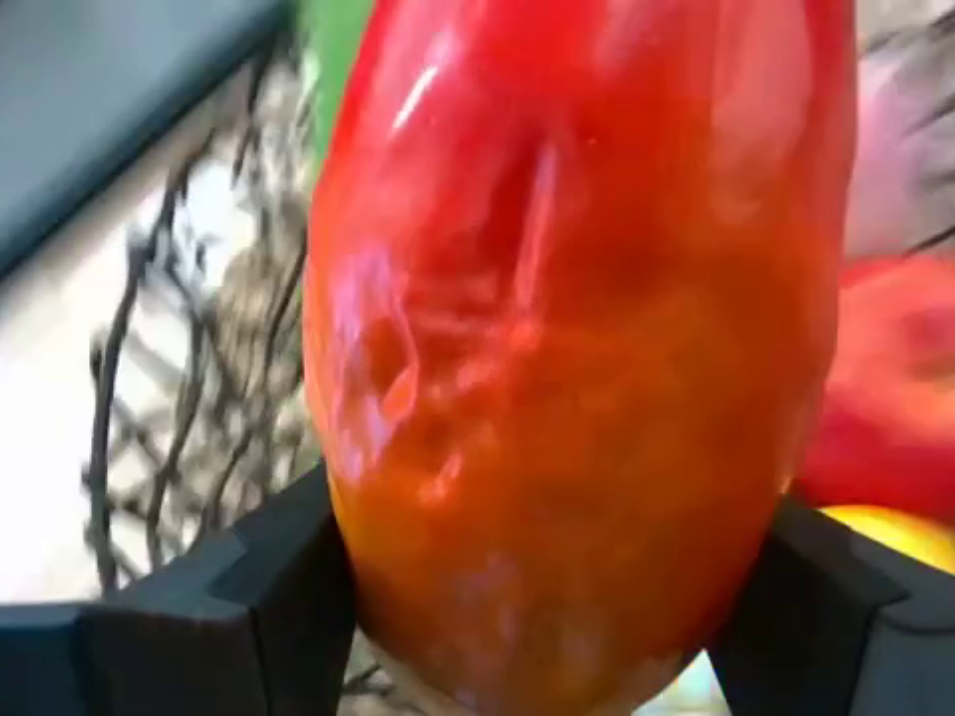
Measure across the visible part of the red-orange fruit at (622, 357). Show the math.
True size ≈ 5.6 cm
Endpoints: (305, 357), (830, 357)
Size in the image = 830 − 305 = 525 px
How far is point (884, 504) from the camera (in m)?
0.164
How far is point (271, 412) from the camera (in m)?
0.305
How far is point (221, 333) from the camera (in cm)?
33.2
